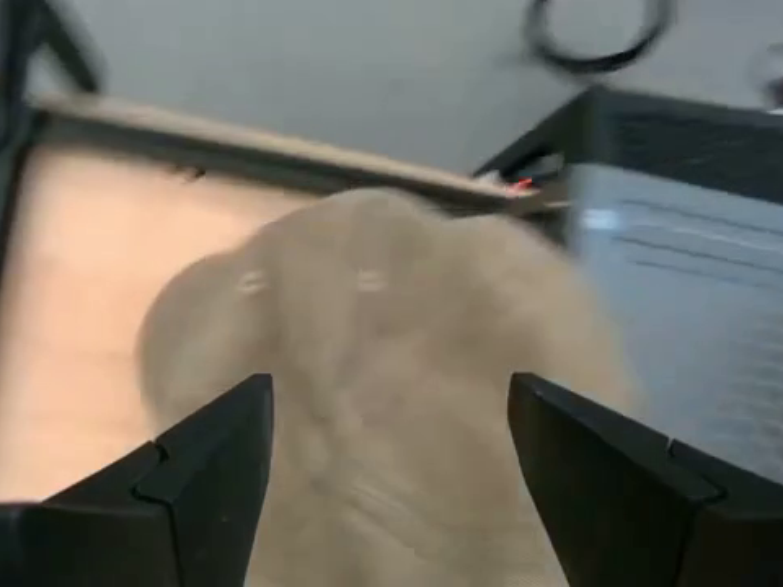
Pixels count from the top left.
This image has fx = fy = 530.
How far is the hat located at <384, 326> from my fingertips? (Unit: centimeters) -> 9.9 centimetres
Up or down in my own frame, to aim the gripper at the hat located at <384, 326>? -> down
